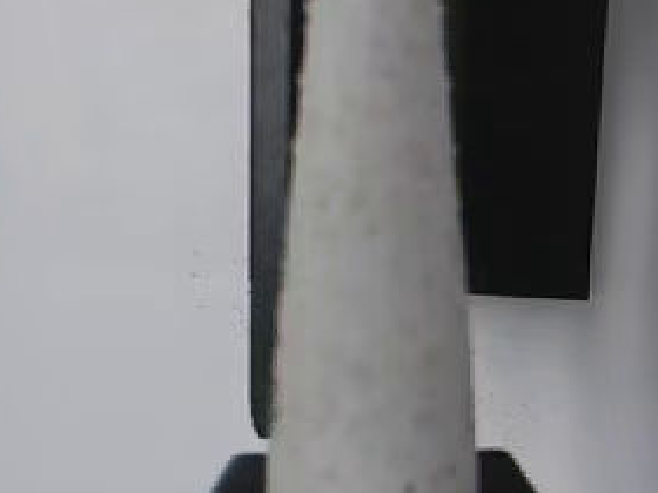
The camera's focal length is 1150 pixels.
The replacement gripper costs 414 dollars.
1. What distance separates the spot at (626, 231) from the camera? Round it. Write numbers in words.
Twenty-six centimetres
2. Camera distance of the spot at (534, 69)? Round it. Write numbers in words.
Twenty-five centimetres
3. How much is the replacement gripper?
The replacement gripper costs 414 dollars.
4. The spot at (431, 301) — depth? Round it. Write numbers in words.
Ten centimetres
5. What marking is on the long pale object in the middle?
Faint darker speckles
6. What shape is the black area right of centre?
It looks like a rectangle with straight edges, partly covered by the pale object.
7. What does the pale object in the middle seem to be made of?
It is too blurry to be sure, but it has a matte, mottled grey surface.
